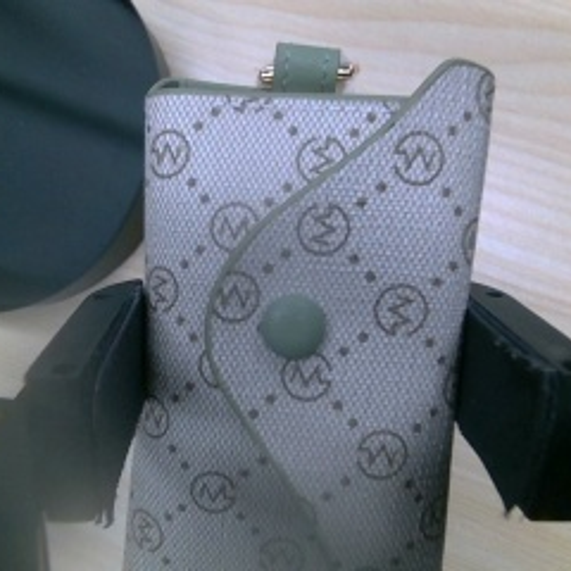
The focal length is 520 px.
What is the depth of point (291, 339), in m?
0.07
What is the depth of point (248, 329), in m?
0.08
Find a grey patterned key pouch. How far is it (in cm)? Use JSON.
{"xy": [312, 322], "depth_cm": 7.3}
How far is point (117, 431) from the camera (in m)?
0.08
